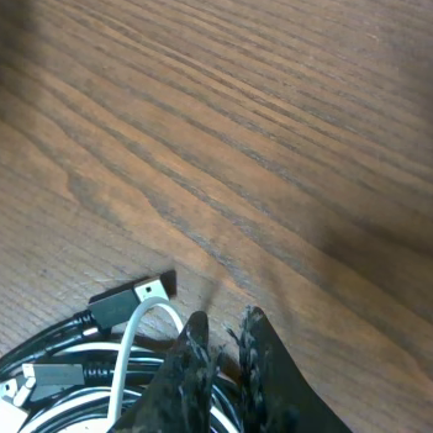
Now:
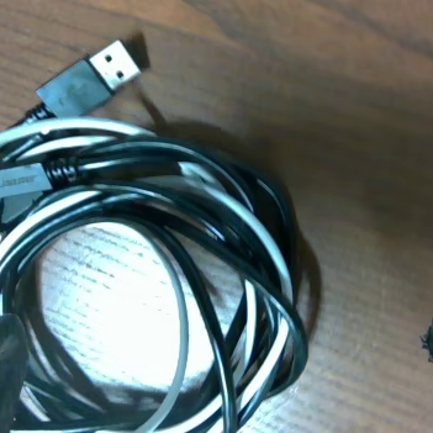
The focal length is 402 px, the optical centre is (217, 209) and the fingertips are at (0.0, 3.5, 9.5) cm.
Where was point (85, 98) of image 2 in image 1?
[124, 315]
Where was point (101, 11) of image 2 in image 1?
[148, 248]
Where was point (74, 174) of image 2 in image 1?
[106, 376]
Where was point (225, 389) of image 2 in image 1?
out of view
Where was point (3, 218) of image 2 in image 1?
[31, 398]
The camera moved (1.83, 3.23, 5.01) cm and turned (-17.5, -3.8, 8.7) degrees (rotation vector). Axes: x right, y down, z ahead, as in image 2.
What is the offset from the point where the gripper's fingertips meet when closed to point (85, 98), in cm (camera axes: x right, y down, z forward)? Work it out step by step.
Match in image 1: (124, 315)
Lens distortion: small
Without the rotation = (124, 315) rotated by (17.5, 3.8, -8.7) degrees = (162, 200)
Parallax in y = 200 - 98 = 102 px
Pixels from centre = 200 - 209 = -9 px
Depth = (focal length * move down - pixels from centre * move ahead) / parallax = (402 * 3.23 - (-9) * 5.01) / 102 = (1298.46 - (-45.09)) / 102 = 1343.55 / 102 = 13.2 cm
Right of the camera = (x - centre x) * depth / focal length = (85 - 217) * 13.2 / 402 = -4.3 cm
Down from the camera = (y - centre y) * depth / focal length = (98 - 209) * 13.2 / 402 = -3.6 cm
From the fingertips = (right, down, depth) - fingertips = (-4.3, -3.6, 13.2) - (0.0, 3.5, 9.5) = (-4.3, -7.1, 3.7) cm
Is that point where the fingertips would close? no
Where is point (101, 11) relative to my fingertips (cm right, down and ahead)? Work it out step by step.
Match in image 1: (148, 248)
Lens distortion: small
Without the rotation = (148, 248) rotated by (17.5, 3.8, -8.7) degrees = (172, 133)
Parallax in y = 133 - 11 = 122 px
Pixels from centre = 133 - 209 = -76 px
Depth = (focal length * move down - pixels from centre * move ahead) / parallax = (402 * 3.23 - (-76) * 5.01) / 122 = (1298.46 - (-380.76)) / 122 = 1679.22 / 122 = 13.8 cm
Right of the camera = (x - centre x) * depth / focal length = (101 - 217) * 13.8 / 402 = -4.0 cm
Down from the camera = (y - centre y) * depth / focal length = (11 - 209) * 13.8 / 402 = -6.8 cm
From the fingertips = (right, down, depth) - fingertips = (-4.0, -6.8, 13.8) - (0.0, 3.5, 9.5) = (-4.0, -10.3, 4.3) cm
Is that point where the fingertips would close? no
